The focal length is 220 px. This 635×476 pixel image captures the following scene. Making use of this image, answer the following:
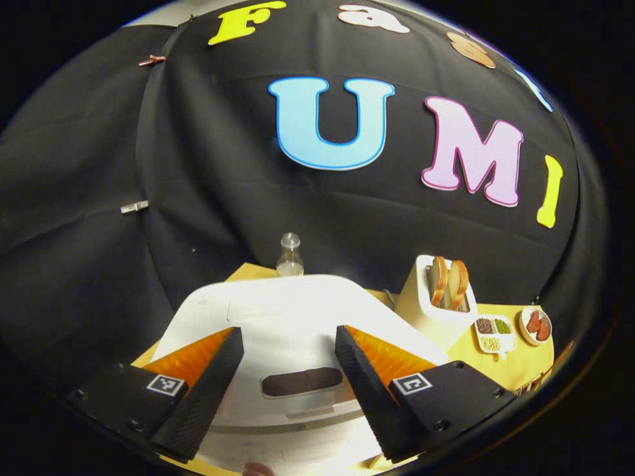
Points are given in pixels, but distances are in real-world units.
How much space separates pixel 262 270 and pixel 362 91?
0.651 m

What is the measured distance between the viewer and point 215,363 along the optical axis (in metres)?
0.087

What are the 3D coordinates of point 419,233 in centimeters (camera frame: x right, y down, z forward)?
(28.5, -1.6, 54.4)

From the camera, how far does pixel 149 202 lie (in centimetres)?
57.5

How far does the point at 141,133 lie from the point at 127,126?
0.231 ft

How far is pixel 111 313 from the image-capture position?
17.34 inches

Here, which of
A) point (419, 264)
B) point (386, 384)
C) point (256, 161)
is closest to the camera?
point (386, 384)

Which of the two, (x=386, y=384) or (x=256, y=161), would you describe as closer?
(x=386, y=384)

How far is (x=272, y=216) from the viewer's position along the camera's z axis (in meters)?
0.589

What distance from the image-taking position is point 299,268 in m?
0.439

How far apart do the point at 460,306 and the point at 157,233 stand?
924 mm

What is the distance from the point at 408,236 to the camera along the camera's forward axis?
0.553m

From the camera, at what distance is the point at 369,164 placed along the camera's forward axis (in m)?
0.488

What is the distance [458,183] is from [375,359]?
0.558 metres

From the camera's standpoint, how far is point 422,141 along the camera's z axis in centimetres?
43.7

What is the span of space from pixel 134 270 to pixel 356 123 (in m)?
0.901

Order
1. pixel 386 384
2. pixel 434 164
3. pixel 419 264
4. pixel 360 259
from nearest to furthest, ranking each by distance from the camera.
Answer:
pixel 386 384 → pixel 419 264 → pixel 434 164 → pixel 360 259

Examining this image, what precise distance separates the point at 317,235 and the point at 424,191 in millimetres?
325

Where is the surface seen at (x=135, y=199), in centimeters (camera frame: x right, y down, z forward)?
(-62.6, -16.3, 52.9)

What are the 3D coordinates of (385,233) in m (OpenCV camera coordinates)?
(0.187, -0.014, 0.560)

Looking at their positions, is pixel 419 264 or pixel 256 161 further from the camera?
pixel 256 161

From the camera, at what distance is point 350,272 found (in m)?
0.631

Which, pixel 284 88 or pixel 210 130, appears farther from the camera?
pixel 210 130
